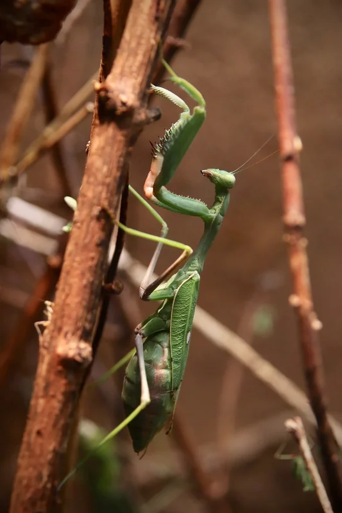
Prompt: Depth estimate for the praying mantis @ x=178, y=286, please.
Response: Measured from the camera, the praying mantis @ x=178, y=286 is 15.0 centimeters away.

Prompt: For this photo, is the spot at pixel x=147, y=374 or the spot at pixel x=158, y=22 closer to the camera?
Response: Between the spot at pixel x=147, y=374 and the spot at pixel x=158, y=22, the one closer to the camera is the spot at pixel x=158, y=22.

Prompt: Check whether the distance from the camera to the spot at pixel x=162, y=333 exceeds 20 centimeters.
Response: no

